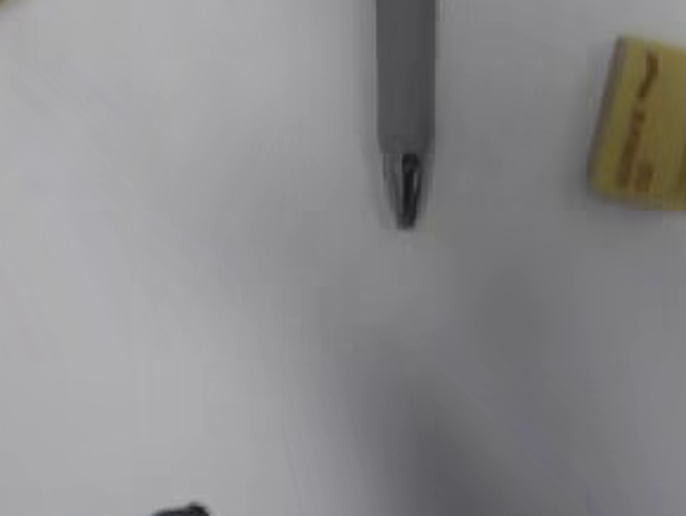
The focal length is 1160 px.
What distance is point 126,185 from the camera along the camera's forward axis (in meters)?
0.250

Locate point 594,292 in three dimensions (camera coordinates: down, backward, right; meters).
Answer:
(0.008, -0.253, 0.056)

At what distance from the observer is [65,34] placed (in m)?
0.244

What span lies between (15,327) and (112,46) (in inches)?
2.50

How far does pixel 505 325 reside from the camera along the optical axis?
0.255 m

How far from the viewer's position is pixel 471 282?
253mm

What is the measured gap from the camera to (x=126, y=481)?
0.262 meters

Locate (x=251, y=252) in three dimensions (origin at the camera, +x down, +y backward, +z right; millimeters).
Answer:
(-1, -252, -19)

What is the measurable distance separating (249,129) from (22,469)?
90 mm

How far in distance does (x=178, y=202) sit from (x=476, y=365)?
74mm

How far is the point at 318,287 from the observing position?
0.253 meters

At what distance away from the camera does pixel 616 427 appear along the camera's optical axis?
259 millimetres

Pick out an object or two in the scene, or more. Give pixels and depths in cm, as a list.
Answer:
- pen [405, 20]: 23.4 cm

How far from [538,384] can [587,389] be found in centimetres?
1.1

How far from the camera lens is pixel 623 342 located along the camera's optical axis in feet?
0.837
